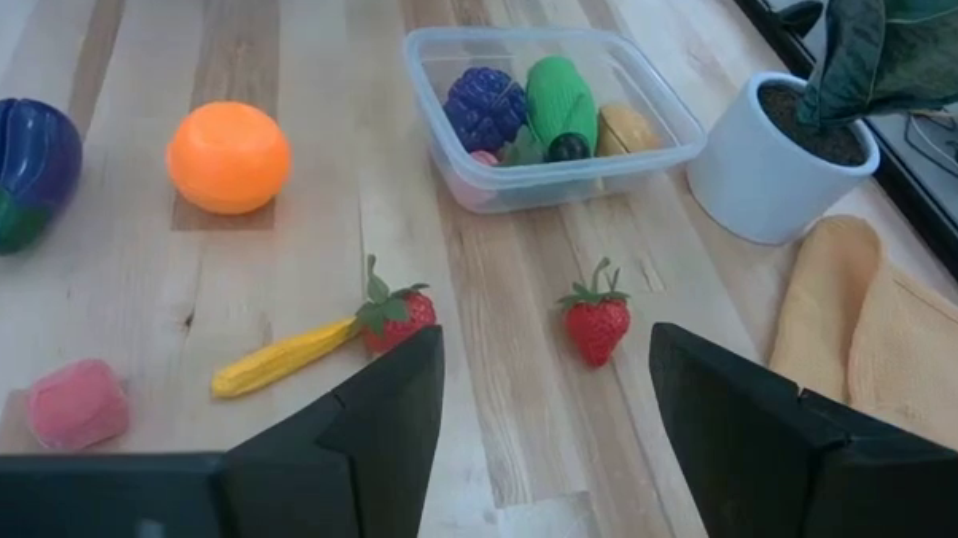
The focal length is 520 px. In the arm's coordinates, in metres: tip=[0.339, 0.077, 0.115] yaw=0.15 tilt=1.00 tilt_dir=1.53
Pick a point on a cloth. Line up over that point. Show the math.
Cloth: at (877, 346)
Where the gripper would land: (434, 478)
Error right in the image ≈ 0.260 m
Error up in the image ≈ 0.085 m
Image right, in the arm's axes = (cos(yaw), sin(yaw)) = (cos(0.15), sin(0.15)) = (0.989, 0.149)
Image up, in the arm's axes = (-sin(yaw), cos(yaw)) = (-0.149, 0.989)
Move = error right × image right + error up × image up = 0.260 × (0.989, 0.149) + 0.085 × (-0.149, 0.989) = (0.244, 0.123) m
Goal = tip + move = (0.339, 0.077) + (0.244, 0.123) = (0.583, 0.200) m
Distance to move = √(0.244² + 0.123²) = 0.273 m
Lined up before the move (within 0.02 m)? 0.273 ≥ 0.02, so no
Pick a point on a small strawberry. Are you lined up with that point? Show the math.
Small strawberry: at (599, 317)
Where the gripper would land: (434, 478)
Error right in the image ≈ 0.072 m
Error up in the image ≈ 0.074 m
Image right, in the arm's axes = (cos(yaw), sin(yaw)) = (cos(0.15), sin(0.15)) = (0.989, 0.149)
Image up, in the arm's axes = (-sin(yaw), cos(yaw)) = (-0.149, 0.989)
Move = error right × image right + error up × image up = 0.072 × (0.989, 0.149) + 0.074 × (-0.149, 0.989) = (0.060, 0.084) m
Goal = tip + move = (0.339, 0.077) + (0.060, 0.084) = (0.399, 0.161) m
Distance to move = √(0.060² + 0.084²) = 0.103 m
Lined up (within 0.02 m)? 0.103 ≥ 0.02, so no
